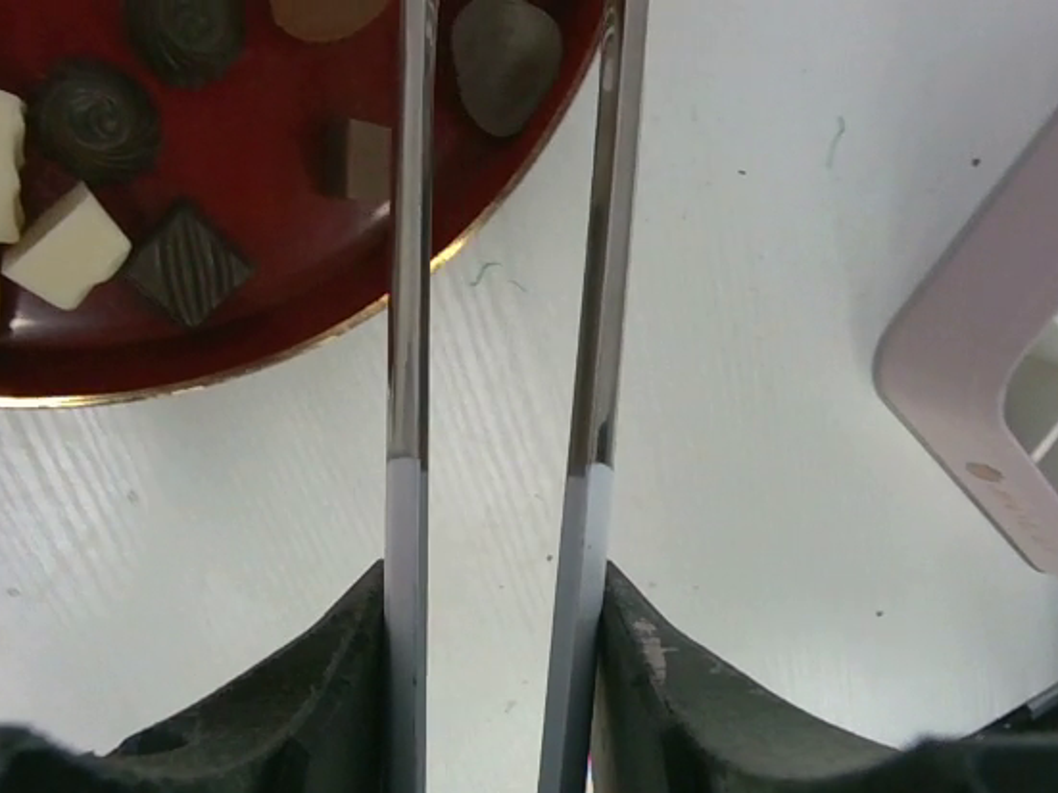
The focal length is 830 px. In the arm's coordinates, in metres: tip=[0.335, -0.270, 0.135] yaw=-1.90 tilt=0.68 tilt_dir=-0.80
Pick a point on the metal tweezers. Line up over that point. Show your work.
Metal tweezers: at (584, 527)
Going straight down, the gripper lands at: (362, 421)
Error right in the picture: about 0.000 m
Error up in the picture: about 0.020 m (measured in the arm's xy plane; from this camera angle, the point appears below the landing spot)
Picture right, in the arm's axes = (cos(yaw), sin(yaw)) = (cos(-1.90), sin(-1.90)) = (-0.323, -0.946)
Picture up, in the arm's axes = (-sin(yaw), cos(yaw)) = (0.946, -0.323)
Move = error right * picture right + error up * picture up = 0.000 * (-0.323, -0.946) + 0.020 * (0.946, -0.323) = (0.019, -0.006) m
New position = tip + move = (0.335, -0.270) + (0.019, -0.006) = (0.354, -0.276) m
Distance to move = sqrt(0.019^2 + (-0.006)^2) = 0.01992 m
Lined up before the move (within 0.02 m)? 0.01992 < 0.02, so yes
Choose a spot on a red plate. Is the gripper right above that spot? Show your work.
Red plate: at (104, 354)
Going straight down, the gripper lands at: (362, 421)
Error right in the picture: about -0.069 m
Error up in the picture: about 0.027 m
Picture right, in the arm's axes = (cos(yaw), sin(yaw)) = (cos(-1.90), sin(-1.90)) = (-0.323, -0.946)
Picture up, in the arm's axes = (-sin(yaw), cos(yaw)) = (0.946, -0.323)
Move = error right * picture right + error up * picture up = -0.069 * (-0.323, -0.946) + 0.027 * (0.946, -0.323) = (0.048, 0.057) m
New position = tip + move = (0.335, -0.270) + (0.048, 0.057) = (0.383, -0.213) m
Distance to move = sqrt(0.048^2 + 0.057^2) = 0.075 m
Lined up (within 0.02 m)? 0.075 >= 0.02, so no
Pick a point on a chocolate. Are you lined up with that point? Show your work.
Chocolate: at (189, 269)
Going straight down, the gripper lands at: (362, 421)
Error right in the picture: about -0.046 m
Error up in the picture: about 0.049 m
Picture right, in the arm's axes = (cos(yaw), sin(yaw)) = (cos(-1.90), sin(-1.90)) = (-0.323, -0.946)
Picture up, in the arm's axes = (-sin(yaw), cos(yaw)) = (0.946, -0.323)
Move = error right * picture right + error up * picture up = -0.046 * (-0.323, -0.946) + 0.049 * (0.946, -0.323) = (0.061, 0.028) m
New position = tip + move = (0.335, -0.270) + (0.061, 0.028) = (0.396, -0.242) m
Distance to move = sqrt(0.061^2 + 0.028^2) = 0.067 m
Lined up (within 0.02 m)? 0.067 >= 0.02, so no
